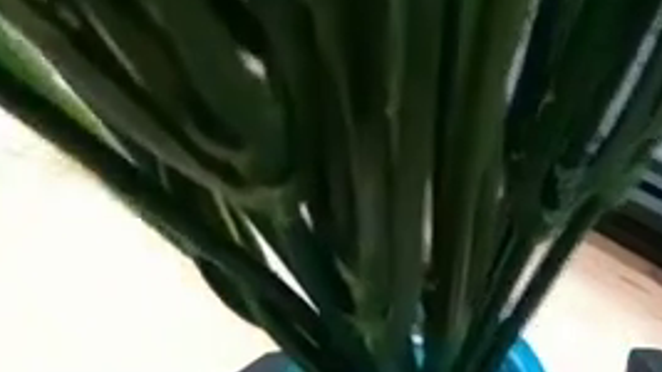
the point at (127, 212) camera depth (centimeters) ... 29.7
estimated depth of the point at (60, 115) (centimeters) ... 6.3
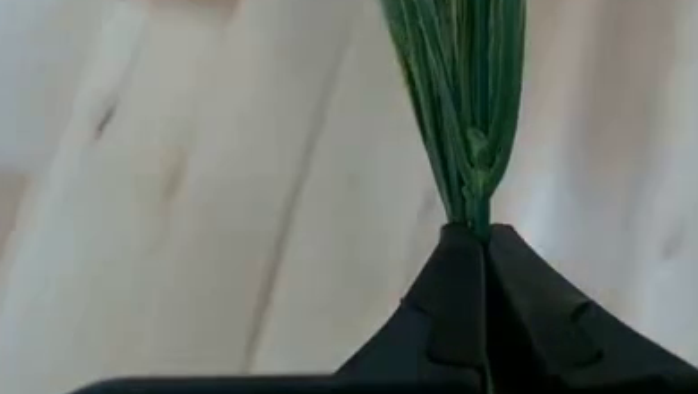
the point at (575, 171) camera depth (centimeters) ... 20.9
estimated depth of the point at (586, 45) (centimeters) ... 21.3
